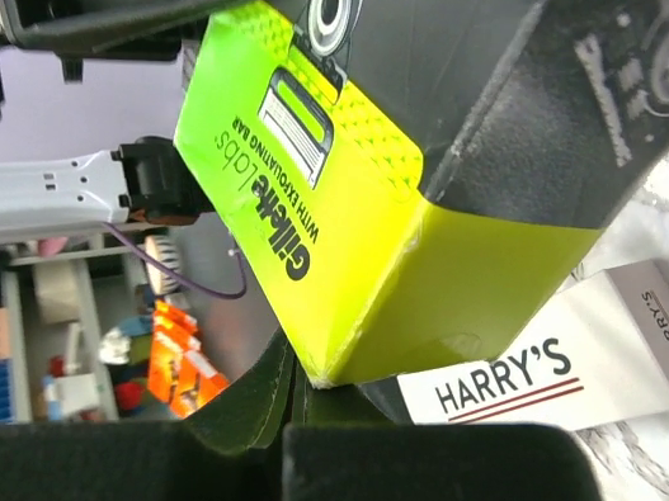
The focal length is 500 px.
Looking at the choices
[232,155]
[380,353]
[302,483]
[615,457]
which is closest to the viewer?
[302,483]

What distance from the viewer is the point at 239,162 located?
0.12 m

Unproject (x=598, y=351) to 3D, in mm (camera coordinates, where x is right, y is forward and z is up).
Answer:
(107, 202, -41)

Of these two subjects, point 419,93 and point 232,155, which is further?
point 232,155

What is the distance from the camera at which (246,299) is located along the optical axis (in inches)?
25.74

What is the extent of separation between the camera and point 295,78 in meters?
0.11

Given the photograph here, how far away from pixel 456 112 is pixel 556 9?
1.8 cm

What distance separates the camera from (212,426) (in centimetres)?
7.3

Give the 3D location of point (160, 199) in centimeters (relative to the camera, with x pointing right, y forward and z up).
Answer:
(-17.4, 49.6, 5.1)

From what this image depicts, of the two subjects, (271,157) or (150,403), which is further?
(150,403)

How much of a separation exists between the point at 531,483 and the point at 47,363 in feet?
8.77

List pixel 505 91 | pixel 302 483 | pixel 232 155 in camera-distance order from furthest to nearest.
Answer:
pixel 232 155 > pixel 505 91 > pixel 302 483

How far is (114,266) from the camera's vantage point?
2771 millimetres

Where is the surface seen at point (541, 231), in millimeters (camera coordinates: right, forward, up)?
(38, 92, 3)

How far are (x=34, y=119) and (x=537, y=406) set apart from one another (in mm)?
758

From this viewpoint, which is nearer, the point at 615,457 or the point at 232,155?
the point at 232,155

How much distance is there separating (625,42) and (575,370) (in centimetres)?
17.2

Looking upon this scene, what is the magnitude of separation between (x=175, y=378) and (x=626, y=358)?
32.73 inches

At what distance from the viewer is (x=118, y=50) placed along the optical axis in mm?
163

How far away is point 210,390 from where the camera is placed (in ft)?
2.52

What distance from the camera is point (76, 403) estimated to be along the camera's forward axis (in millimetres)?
2031

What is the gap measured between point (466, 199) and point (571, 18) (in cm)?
2.8

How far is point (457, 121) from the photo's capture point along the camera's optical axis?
0.242 ft
